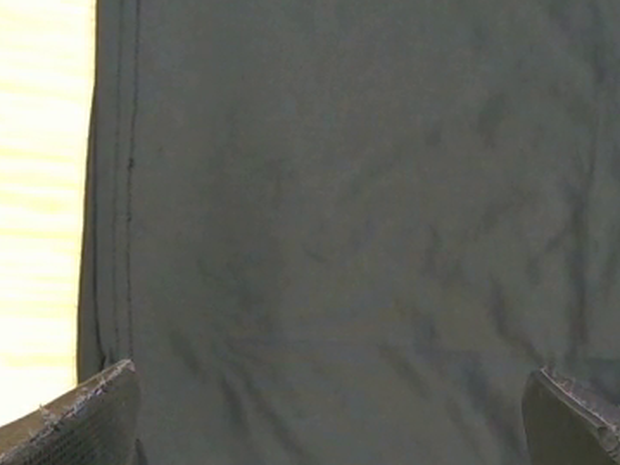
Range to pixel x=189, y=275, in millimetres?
Looks like 323 mm.
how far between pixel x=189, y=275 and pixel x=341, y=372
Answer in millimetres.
Around 89 mm, point to point.
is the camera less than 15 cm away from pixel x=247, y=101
no
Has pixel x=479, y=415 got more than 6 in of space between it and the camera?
yes
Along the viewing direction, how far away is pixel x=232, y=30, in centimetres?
The depth is 34 cm.
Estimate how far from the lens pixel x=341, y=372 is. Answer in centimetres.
The camera is 34 cm from pixel x=341, y=372.
